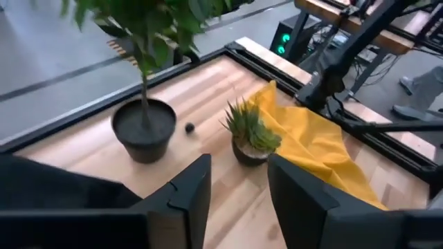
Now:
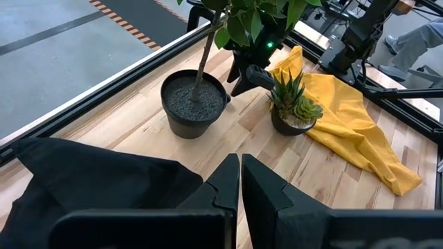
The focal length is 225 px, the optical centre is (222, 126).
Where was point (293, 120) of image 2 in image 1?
[249, 149]
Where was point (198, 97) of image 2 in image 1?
[148, 122]
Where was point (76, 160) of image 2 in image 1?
[25, 176]
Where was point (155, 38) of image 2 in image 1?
hidden
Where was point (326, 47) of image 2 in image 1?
[306, 82]
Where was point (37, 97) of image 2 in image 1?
hidden
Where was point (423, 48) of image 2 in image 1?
[439, 88]
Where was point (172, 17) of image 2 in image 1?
hidden
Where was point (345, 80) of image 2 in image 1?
[321, 113]
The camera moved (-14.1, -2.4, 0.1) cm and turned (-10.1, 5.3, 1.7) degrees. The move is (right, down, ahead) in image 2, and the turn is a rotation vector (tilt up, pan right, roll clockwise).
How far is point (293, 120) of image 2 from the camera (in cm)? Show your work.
In image 1: (249, 149)
Lens distortion: small
With the camera's turn undone = (249, 149) rotated by (10.1, -5.3, -1.7) degrees = (228, 109)
Disparity in x = 228 - 293 = -65 px
Pixels from centre = 228 - 222 = 6 px
Depth = (focal length * move right - pixels from centre * move ahead) / disparity = (225 * (-14.1) - 6 * 0.1) / (-65) = (-3172.5 - 0.6) / (-65) = -3173.1 / (-65) = 48.8 cm
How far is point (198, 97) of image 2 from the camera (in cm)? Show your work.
In image 1: (148, 122)
Lens distortion: small
With the camera's turn undone = (148, 122) rotated by (10.1, -5.3, -1.7) degrees = (122, 84)
Disparity in x = 122 - 198 = -76 px
Pixels from centre = 122 - 222 = -100 px
Depth = (focal length * move right - pixels from centre * move ahead) / disparity = (225 * (-14.1) - (-100) * 0.1) / (-76) = (-3172.5 - (-10)) / (-76) = -3162.5 / (-76) = 41.6 cm
